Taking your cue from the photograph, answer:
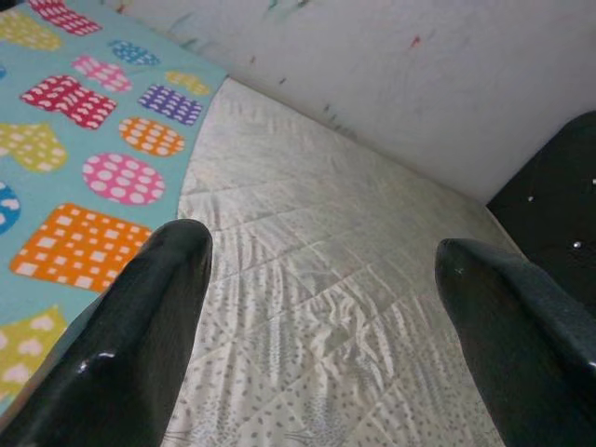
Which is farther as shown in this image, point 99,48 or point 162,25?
point 162,25

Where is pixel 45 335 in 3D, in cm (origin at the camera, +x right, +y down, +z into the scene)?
(-27.5, 11.7, 40.4)

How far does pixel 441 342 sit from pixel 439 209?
0.677m

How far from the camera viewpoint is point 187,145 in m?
0.813

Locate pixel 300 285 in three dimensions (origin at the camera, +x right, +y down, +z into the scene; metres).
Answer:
(-0.005, 0.105, 0.667)

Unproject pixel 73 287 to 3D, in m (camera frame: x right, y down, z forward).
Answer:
(-0.279, 0.075, 0.459)

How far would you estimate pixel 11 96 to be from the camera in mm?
651

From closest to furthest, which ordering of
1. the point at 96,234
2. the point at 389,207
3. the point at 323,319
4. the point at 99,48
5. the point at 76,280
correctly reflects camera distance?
the point at 76,280, the point at 96,234, the point at 323,319, the point at 99,48, the point at 389,207

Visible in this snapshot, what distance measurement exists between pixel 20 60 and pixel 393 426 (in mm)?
925

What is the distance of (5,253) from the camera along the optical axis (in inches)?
17.65

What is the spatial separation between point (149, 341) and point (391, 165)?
4.698 feet

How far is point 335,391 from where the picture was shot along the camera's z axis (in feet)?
1.763

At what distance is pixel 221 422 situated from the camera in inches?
16.93

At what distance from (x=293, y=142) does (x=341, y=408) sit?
77.4cm

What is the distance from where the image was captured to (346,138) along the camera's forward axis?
4.557 ft

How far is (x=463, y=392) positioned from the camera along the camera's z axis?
26.47 inches

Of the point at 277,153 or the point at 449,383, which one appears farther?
the point at 277,153

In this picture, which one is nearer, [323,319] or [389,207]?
[323,319]

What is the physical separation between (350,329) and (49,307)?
43.6cm

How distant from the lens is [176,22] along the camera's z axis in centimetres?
116.1

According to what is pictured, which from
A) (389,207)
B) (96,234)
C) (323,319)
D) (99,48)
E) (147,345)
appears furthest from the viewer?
(389,207)

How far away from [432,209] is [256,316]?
92.0 centimetres

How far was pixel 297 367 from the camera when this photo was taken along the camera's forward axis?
53.6cm
